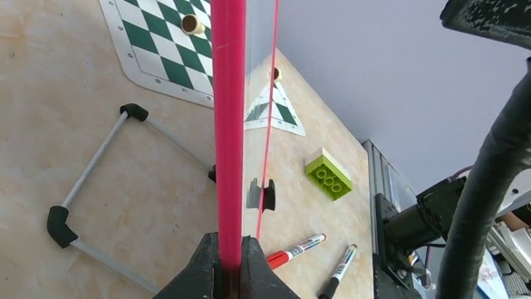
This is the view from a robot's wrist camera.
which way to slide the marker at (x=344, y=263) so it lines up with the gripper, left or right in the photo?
Left
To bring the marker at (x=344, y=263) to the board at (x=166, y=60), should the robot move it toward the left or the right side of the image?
Left
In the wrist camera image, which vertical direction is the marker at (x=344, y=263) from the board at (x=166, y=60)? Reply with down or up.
Down
